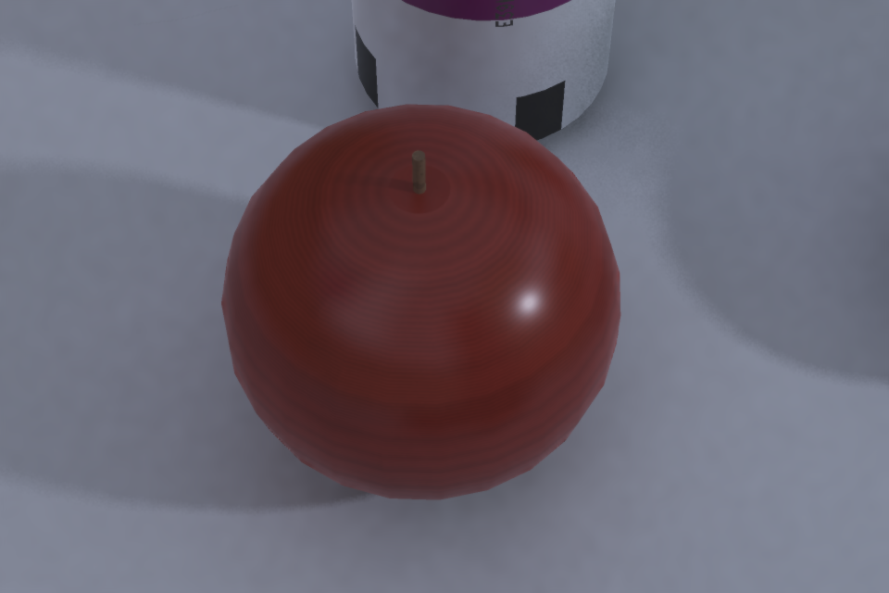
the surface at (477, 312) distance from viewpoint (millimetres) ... 331
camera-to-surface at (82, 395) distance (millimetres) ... 403
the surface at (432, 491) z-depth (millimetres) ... 355
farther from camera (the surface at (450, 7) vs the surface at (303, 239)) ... surface at (450, 7)
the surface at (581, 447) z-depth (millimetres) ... 395
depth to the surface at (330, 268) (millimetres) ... 335
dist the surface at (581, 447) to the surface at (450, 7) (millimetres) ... 104
